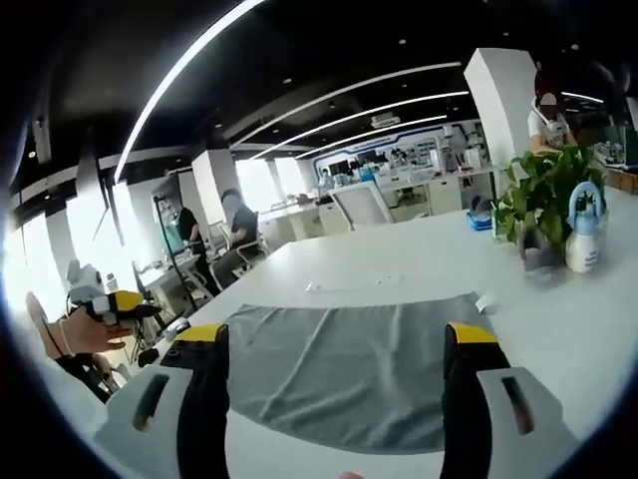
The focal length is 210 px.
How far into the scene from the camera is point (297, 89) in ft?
10.454

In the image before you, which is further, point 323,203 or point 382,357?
point 323,203

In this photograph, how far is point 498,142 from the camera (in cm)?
228.4

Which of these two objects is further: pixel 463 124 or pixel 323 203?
pixel 463 124

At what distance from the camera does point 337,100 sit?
4.065 metres

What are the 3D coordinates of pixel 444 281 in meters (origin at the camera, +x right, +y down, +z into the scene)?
(0.289, 0.124, 0.469)

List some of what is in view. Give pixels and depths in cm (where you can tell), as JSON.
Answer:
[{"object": "spray bottle", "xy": [581, 231]}, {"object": "pot", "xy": [539, 259]}, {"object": "towel", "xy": [344, 364], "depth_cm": 32.6}]

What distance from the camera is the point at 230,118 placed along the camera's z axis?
341.9 centimetres

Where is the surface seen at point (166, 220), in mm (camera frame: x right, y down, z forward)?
(-1576, -124, 1595)

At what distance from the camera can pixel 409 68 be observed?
2852 mm

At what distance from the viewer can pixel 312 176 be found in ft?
21.445

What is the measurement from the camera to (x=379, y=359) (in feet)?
1.030

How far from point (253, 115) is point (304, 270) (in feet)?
13.209

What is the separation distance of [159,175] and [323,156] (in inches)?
197.99

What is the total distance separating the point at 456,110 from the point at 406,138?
200.1 cm

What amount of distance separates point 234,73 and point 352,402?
364.2cm

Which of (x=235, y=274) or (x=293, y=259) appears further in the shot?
(x=235, y=274)

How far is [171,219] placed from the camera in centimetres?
161.9
